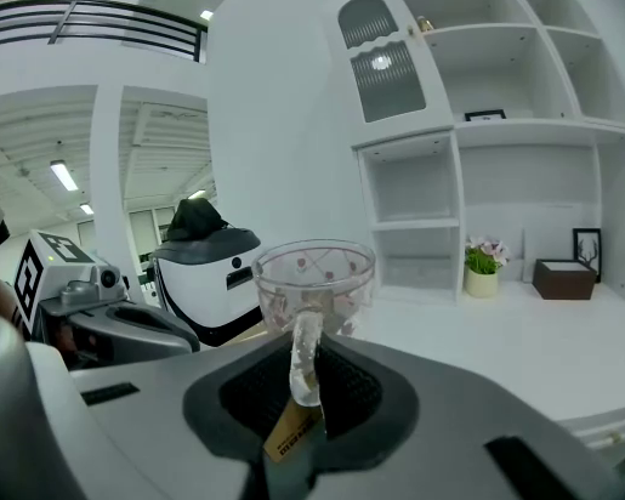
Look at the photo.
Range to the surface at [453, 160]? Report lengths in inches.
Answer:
15.6 inches
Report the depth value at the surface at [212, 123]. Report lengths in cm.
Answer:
131.3 centimetres
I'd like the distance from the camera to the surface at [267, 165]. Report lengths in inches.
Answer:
41.6 inches
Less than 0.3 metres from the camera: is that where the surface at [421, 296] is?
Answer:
No
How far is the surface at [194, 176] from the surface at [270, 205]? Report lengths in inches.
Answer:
162.9 inches
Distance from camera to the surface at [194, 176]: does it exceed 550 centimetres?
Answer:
No
